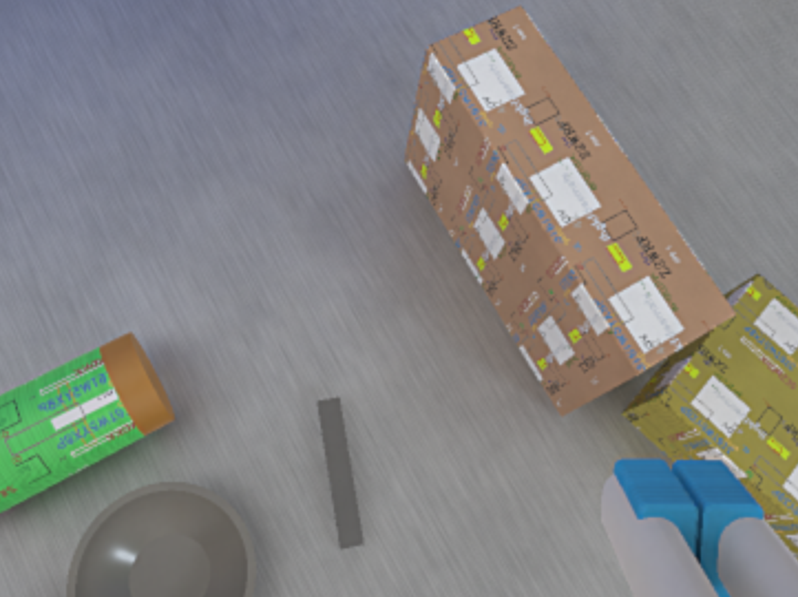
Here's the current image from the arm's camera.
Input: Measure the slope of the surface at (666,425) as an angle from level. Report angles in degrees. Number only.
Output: 90
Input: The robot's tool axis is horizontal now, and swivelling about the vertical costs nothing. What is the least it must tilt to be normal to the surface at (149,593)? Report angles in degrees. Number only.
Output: 90
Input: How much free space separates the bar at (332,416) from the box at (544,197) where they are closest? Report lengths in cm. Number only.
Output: 9.8
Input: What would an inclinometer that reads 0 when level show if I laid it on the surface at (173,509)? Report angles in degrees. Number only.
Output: 42
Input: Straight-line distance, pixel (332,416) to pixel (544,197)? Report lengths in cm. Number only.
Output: 16.2
